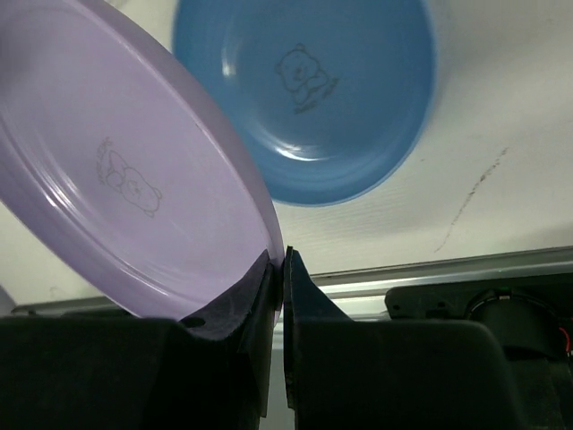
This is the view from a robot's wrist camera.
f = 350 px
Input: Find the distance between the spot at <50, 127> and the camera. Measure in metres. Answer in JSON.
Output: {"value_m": 0.172}
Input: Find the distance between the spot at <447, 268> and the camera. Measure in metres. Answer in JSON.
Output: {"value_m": 0.303}
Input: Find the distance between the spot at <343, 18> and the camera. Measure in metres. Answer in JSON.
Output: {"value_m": 0.240}
